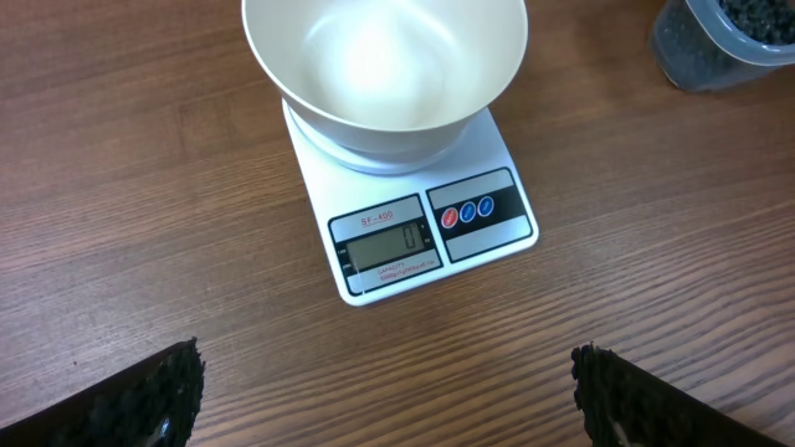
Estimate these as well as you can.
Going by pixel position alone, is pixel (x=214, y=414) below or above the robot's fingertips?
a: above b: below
b
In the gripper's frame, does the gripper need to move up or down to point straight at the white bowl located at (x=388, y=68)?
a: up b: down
a
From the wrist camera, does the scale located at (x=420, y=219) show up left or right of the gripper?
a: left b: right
b
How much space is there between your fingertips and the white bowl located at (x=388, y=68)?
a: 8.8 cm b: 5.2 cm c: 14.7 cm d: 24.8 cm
d
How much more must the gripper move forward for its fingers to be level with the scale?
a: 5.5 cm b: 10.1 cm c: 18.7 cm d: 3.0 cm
c
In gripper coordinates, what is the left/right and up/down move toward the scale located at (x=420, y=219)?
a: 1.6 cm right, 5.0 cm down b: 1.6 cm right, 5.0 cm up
a
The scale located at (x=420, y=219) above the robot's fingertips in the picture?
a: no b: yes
b
